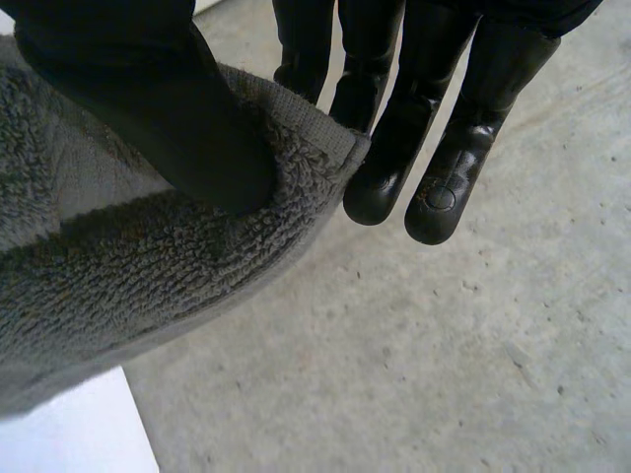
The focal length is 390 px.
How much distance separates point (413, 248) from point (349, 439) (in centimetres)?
31.1

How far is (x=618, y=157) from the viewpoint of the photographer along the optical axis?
0.63m

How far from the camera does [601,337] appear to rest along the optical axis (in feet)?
1.87

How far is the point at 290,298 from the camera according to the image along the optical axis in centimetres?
64.9

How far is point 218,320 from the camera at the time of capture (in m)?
0.66

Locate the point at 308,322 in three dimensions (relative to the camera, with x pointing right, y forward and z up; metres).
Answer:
(-0.006, 0.635, -0.146)

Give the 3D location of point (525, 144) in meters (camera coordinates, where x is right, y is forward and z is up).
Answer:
(0.365, 0.659, 0.152)

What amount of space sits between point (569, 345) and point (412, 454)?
284mm

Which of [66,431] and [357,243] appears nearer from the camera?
[66,431]

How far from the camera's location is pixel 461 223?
0.64 metres

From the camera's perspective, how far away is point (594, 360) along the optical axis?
22.20 inches

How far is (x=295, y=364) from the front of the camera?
24.44 inches

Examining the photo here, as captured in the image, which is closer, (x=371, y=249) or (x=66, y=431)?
(x=66, y=431)

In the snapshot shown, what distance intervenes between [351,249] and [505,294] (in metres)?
0.25

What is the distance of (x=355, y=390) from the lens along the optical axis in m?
0.60

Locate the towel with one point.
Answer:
(149, 265)

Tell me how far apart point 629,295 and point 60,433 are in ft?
2.65
